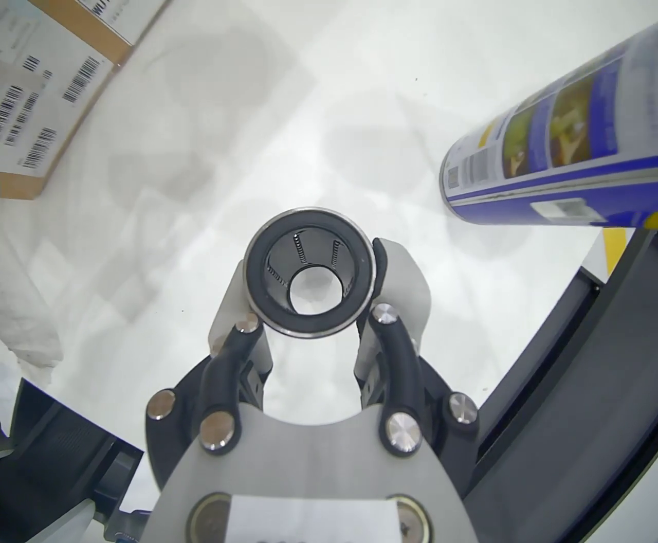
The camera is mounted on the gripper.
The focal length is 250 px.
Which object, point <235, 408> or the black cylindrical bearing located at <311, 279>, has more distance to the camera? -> It would be the black cylindrical bearing located at <311, 279>.
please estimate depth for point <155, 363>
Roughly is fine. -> It's about 20 centimeters away.
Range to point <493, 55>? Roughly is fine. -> Depth: 15 centimeters.
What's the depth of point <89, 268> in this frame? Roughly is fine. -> About 19 centimeters.
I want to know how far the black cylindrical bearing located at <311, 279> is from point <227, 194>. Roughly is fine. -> ~8 centimeters
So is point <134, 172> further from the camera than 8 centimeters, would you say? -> yes
